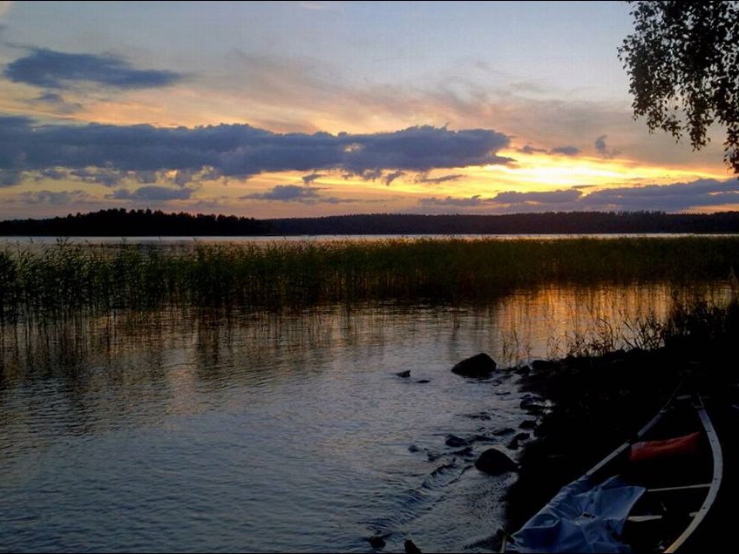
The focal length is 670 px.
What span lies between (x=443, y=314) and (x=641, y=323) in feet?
24.4

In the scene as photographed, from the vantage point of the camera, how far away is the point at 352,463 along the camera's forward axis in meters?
10.0

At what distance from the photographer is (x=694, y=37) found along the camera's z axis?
12608 mm

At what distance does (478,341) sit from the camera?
1993 cm

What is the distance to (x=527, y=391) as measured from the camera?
1409 centimetres

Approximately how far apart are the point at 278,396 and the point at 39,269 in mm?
13605

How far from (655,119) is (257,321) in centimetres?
1459

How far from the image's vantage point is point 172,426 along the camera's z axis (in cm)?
1201

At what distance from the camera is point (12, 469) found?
9.94 meters

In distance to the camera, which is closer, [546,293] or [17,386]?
[17,386]

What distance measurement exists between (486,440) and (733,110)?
28.6ft

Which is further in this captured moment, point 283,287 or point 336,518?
point 283,287

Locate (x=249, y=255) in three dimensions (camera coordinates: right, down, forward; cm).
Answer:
(-522, -93, 2945)

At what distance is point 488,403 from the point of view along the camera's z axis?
13.2 meters

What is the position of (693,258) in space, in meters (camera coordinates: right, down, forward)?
(19.96, -1.15, 40.68)

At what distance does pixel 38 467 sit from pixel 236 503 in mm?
3391

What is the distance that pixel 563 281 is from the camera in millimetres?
35026

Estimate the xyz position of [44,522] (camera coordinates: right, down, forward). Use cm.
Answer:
(-394, 298, 827)

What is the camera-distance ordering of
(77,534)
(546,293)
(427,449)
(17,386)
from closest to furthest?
1. (77,534)
2. (427,449)
3. (17,386)
4. (546,293)

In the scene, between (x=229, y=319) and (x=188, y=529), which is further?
(x=229, y=319)

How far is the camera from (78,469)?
996 cm

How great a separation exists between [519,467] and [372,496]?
2.29m

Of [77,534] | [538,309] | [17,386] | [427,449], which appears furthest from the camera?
[538,309]
